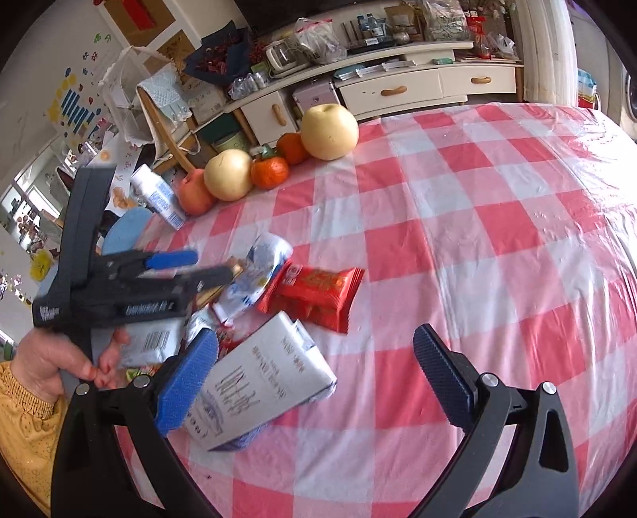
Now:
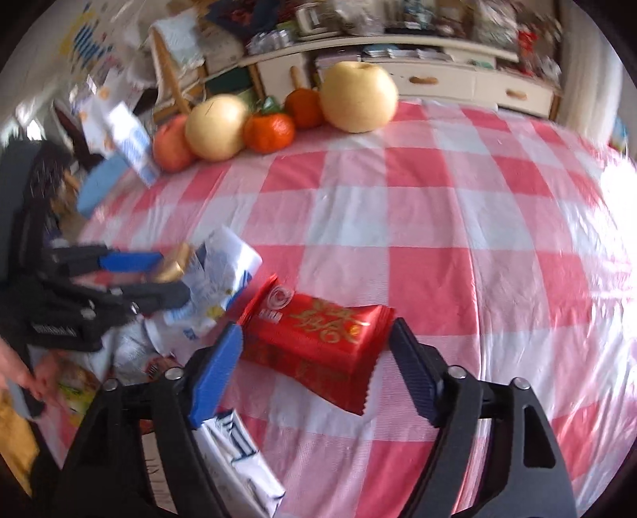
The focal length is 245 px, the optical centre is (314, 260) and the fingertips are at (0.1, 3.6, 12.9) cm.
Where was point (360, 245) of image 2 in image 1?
[345, 234]
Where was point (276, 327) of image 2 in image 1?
[293, 287]
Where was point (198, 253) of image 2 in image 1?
[248, 254]
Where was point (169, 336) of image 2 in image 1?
[230, 306]
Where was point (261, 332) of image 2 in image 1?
[284, 291]
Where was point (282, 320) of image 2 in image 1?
[296, 283]
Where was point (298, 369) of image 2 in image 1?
[307, 309]
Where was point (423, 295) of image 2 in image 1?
[390, 254]
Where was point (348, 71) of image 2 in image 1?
[316, 114]
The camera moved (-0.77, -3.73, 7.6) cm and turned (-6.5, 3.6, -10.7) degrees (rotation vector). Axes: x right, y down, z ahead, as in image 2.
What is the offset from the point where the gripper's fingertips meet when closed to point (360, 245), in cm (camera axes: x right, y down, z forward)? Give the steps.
In image 1: (345, 234)
Lens distortion: small
Corrected for the turn = (345, 234) rotated by (6.5, -3.6, 10.7) degrees = (337, 211)
Disparity in y = 211 - 245 = -34 px
Pixels from centre = 211 - 260 = -49 px
Depth = (focal length × move down - pixels from centre × move ahead) / disparity = (245 × (-3.73) - (-49) × 7.6) / (-34) = (-913.85 - (-372.4)) / (-34) = -541.45 / (-34) = 15.9 cm
Right of the camera = (x - centre x) × depth / focal length = (360 - 314) × 15.9 / 245 = 3.0 cm
Down from the camera = (y - centre y) × depth / focal length = (245 - 260) × 15.9 / 245 = -1.0 cm
Offset = (right, down, depth) - fingertips = (3.0, -1.0, 15.9) - (0.1, 3.6, 12.9) = (2.9, -4.6, 3.0) cm
Between the fingers? no
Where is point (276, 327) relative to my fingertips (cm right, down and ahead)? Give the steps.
In image 1: (293, 287)
Lens distortion: small
Corrected for the turn = (293, 287) rotated by (6.5, -3.6, 10.7) degrees = (276, 254)
Disparity in y = 254 - 327 = -73 px
Pixels from centre = 254 - 260 = -6 px
Depth = (focal length × move down - pixels from centre × move ahead) / disparity = (245 × (-3.73) - (-6) × 7.6) / (-73) = (-913.85 - (-45.6)) / (-73) = -868.25 / (-73) = 11.9 cm
Right of the camera ≈ -1.9 cm
Down from the camera ≈ 3.4 cm
Offset = (right, down, depth) - fingertips = (-1.9, 3.4, 11.9) - (0.1, 3.6, 12.9) = (-2.0, -0.2, -1.0) cm
Between the fingers? maybe
